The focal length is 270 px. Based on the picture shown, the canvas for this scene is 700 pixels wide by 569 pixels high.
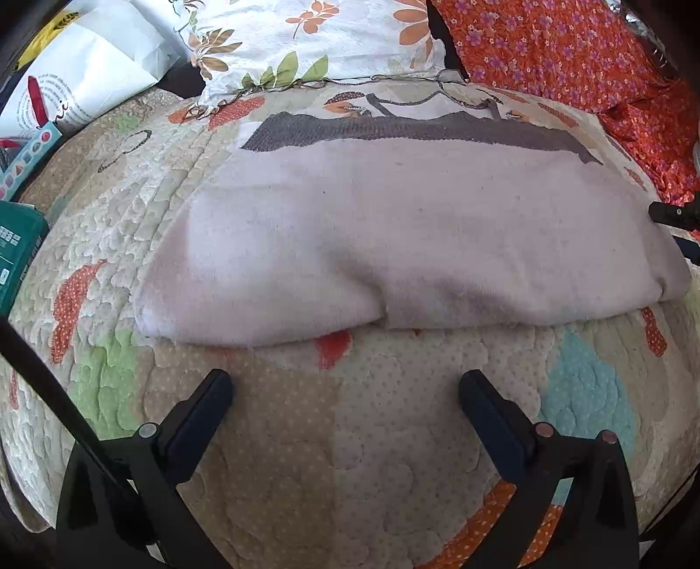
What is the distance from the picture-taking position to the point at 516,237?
10.8cm

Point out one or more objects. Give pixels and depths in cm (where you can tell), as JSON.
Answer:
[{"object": "white paper bag", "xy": [88, 75]}, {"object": "pale pink garment", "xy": [394, 237], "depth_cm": 11.0}, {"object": "patchwork quilt", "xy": [394, 438], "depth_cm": 9.3}, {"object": "teal box", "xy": [18, 258]}]

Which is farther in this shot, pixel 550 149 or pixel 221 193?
pixel 550 149

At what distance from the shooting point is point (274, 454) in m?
0.090

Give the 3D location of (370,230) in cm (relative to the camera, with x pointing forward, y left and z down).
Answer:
(11.4, -1.0, -2.7)

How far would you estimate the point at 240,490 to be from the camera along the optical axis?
3.17 inches

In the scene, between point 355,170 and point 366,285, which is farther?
point 355,170

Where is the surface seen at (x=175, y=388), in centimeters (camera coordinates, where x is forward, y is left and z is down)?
(10.2, 8.0, 4.5)

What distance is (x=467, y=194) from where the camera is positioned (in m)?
0.127

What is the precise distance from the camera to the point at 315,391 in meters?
0.104

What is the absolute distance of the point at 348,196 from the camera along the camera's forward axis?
0.131 meters

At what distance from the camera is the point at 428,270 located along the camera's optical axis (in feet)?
0.324

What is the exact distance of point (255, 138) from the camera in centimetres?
20.1

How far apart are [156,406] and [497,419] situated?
0.142m

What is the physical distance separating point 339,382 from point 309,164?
13.3cm

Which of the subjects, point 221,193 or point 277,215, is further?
point 221,193

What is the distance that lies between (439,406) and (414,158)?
0.147 meters

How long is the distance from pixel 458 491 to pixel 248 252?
140 millimetres
